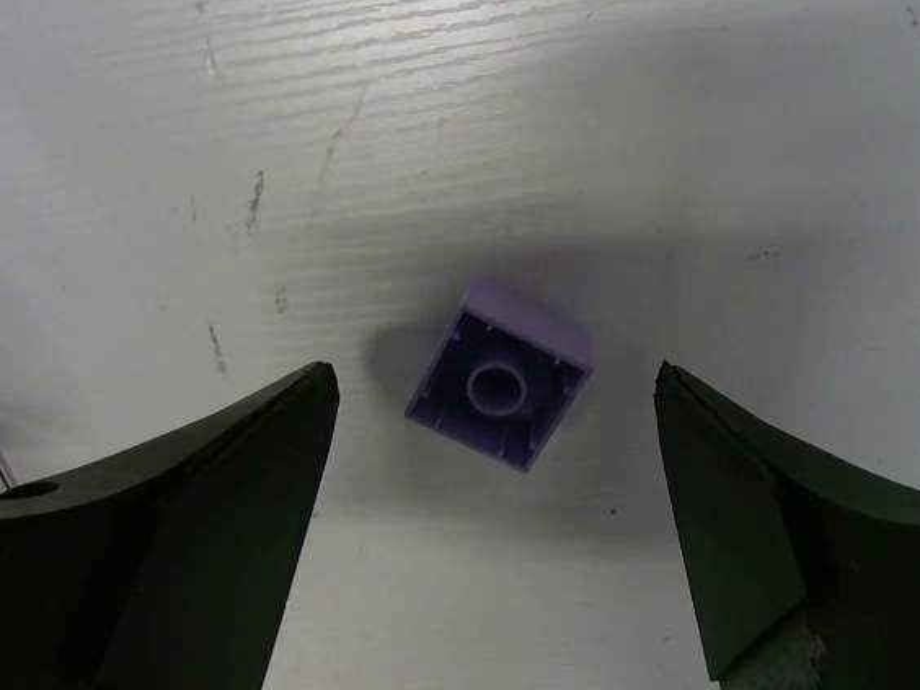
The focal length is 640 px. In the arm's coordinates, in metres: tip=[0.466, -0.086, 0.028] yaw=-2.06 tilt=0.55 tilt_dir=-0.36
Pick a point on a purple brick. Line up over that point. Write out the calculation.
Purple brick: pixel (499, 372)
Going straight down, the gripper lands at: (495, 379)
Error right in the picture ≈ 0.002 m
Error up in the picture ≈ 0.003 m
Picture right, in the arm's axes = (cos(yaw), sin(yaw)) = (cos(-2.06), sin(-2.06)) = (-0.470, -0.883)
Picture up, in the arm's axes = (-sin(yaw), cos(yaw)) = (0.883, -0.470)
Move = error right × picture right + error up × picture up = 0.002 × (-0.470, -0.883) + 0.003 × (0.883, -0.470) = (0.002, -0.003) m
Target = tip + move = (0.466, -0.086) + (0.002, -0.003) = (0.468, -0.089) m
Length of the move = √(0.002² + (-0.003)²) = 0.004 m
Lined up to begin with (within 0.02 m)? 0.004 < 0.02, so yes
